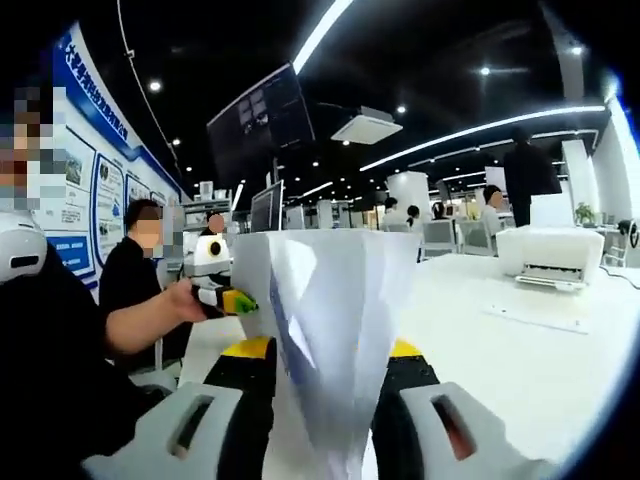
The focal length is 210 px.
the surface at (169, 179) z-depth (mm): 3620
which nearer the surface at (287, 77) or the surface at (458, 313): surface at (458, 313)
measured depth of the surface at (382, 154) (mm): 4676
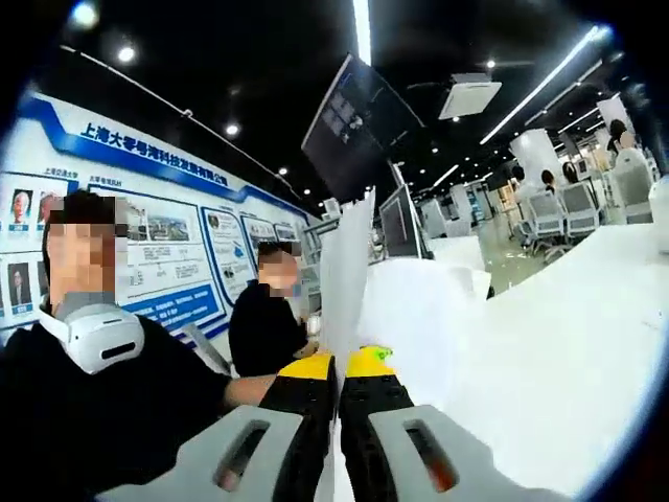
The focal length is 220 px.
the surface at (454, 103) z-depth (mm): 2202
which nearer the surface at (438, 248) or the surface at (382, 312): surface at (382, 312)
measured depth of the surface at (164, 268) (mm): 1209
